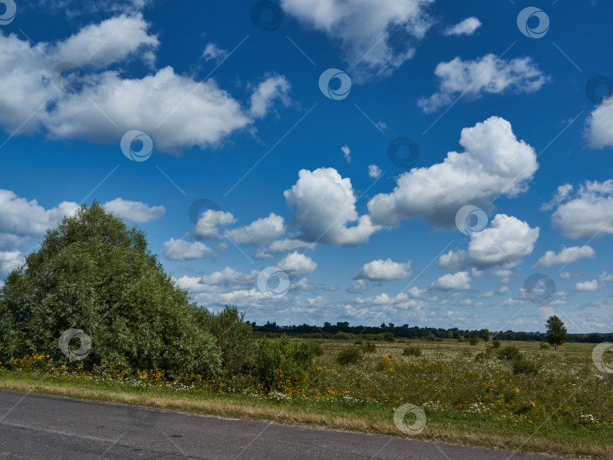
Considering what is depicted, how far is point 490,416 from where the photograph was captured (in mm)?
11847

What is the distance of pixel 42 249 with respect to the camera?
34727 millimetres

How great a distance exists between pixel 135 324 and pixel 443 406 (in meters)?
15.8

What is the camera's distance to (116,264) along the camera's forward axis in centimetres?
2494

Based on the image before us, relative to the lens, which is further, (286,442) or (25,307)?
(25,307)

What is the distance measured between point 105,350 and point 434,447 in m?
17.9

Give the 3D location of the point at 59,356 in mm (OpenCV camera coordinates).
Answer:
(-11854, 6074, 22199)

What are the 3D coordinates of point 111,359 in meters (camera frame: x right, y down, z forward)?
(-9.13, 6.08, 21.57)

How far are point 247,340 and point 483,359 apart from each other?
2509cm

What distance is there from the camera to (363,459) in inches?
300

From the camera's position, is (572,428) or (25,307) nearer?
(572,428)

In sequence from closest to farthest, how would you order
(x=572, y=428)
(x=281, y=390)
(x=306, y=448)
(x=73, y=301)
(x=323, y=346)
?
1. (x=306, y=448)
2. (x=572, y=428)
3. (x=281, y=390)
4. (x=73, y=301)
5. (x=323, y=346)

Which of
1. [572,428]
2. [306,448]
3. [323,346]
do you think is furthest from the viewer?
[323,346]

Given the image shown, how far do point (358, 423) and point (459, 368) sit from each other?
21372 millimetres

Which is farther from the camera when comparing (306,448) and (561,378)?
(561,378)

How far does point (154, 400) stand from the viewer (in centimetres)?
1279

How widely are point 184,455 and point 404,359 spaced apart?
35.8 m

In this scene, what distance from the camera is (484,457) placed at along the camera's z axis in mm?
8042

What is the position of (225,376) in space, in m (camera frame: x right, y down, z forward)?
(-4.06, 7.36, 22.88)

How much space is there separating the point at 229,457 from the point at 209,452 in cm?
52

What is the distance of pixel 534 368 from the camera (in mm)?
29177

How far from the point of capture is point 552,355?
162ft

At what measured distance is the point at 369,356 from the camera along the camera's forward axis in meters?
43.7
